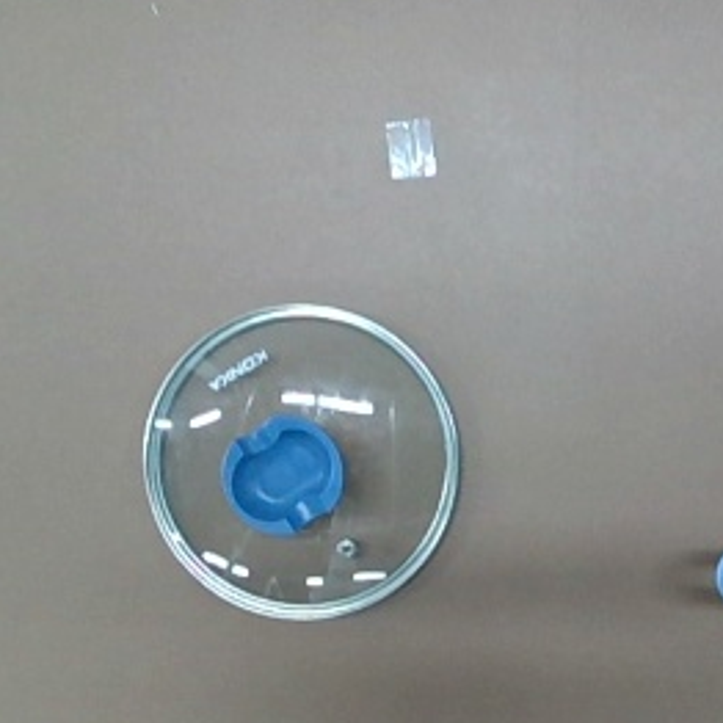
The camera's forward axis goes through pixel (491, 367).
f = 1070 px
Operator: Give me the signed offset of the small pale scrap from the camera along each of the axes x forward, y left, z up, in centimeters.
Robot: 58.0, 4.6, 12.5
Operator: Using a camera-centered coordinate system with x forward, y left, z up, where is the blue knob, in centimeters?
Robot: 55.7, 10.8, -5.2
